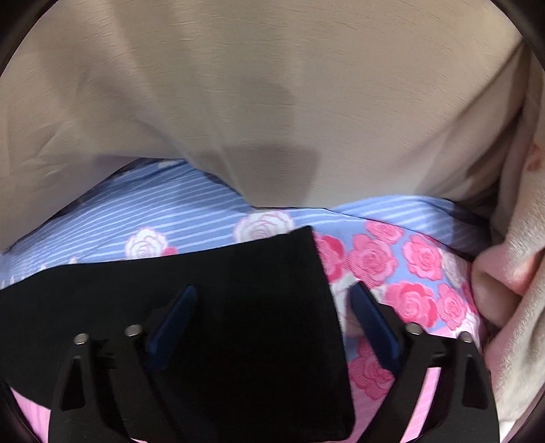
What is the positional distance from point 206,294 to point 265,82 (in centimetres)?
9.7

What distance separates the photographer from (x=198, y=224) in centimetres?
12.4

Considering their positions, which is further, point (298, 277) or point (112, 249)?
point (112, 249)

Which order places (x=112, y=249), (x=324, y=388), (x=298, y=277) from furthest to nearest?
(x=112, y=249) > (x=298, y=277) > (x=324, y=388)

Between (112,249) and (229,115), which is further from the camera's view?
(112,249)

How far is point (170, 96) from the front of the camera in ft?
0.216

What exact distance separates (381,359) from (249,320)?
0.060 meters

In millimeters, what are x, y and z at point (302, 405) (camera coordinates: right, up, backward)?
(13, -76, -66)

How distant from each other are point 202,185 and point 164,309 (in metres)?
0.088

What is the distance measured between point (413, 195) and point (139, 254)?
0.181 meters

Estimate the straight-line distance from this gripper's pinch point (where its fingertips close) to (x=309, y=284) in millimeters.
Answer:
39

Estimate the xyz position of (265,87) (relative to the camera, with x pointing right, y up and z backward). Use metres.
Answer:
(-0.003, 0.052, -0.065)

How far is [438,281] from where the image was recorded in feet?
0.282

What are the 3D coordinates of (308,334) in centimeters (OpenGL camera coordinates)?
(1.5, -4.7, -8.4)

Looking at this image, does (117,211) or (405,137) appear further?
(117,211)

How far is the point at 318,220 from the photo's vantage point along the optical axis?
0.115 m

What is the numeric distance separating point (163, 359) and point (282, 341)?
0.168 feet

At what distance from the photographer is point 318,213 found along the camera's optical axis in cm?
11.6

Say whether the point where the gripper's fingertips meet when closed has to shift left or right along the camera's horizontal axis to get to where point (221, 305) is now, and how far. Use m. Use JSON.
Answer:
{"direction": "left", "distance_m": 0.026}

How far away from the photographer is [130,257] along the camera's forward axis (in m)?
0.117

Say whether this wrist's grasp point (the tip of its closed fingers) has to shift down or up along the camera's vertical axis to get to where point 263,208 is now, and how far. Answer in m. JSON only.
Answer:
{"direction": "up", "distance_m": 0.048}

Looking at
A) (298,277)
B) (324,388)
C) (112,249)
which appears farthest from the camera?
(112,249)

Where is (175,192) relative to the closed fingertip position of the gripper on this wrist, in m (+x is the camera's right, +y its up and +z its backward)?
(-0.071, 0.063, -0.009)

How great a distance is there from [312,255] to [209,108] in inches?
3.27

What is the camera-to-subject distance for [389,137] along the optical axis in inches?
3.14

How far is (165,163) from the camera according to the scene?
0.146m

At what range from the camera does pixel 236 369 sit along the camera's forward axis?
0.079 metres
